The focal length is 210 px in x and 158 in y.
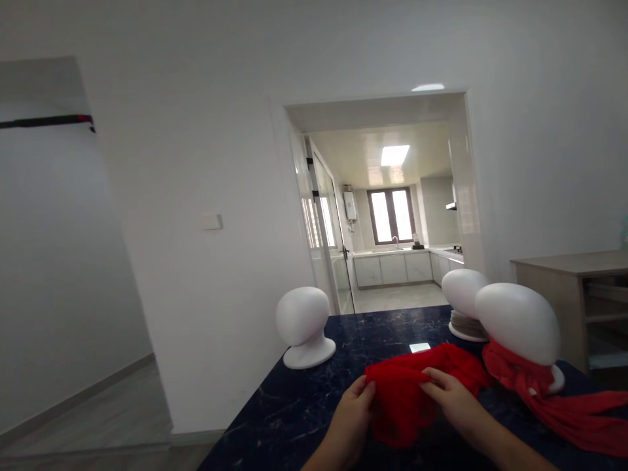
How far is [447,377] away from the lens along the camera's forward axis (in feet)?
1.076

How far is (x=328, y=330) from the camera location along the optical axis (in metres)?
0.866

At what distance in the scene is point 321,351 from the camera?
658 millimetres

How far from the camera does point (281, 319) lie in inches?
26.55

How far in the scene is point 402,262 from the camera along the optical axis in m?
3.453

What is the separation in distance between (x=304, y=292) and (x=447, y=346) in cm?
49.5

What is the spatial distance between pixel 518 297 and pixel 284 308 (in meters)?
0.635

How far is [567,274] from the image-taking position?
1.605 ft

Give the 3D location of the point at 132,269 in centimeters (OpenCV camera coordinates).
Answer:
(-85.2, 23.3, 134.2)

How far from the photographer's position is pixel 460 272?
1.996ft

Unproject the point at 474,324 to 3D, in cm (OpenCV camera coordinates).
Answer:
(50.5, 38.5, 53.1)

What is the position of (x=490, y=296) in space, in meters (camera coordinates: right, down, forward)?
(0.422, 0.197, 0.395)

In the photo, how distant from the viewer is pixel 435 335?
2.050 ft

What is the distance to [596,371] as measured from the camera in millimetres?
461
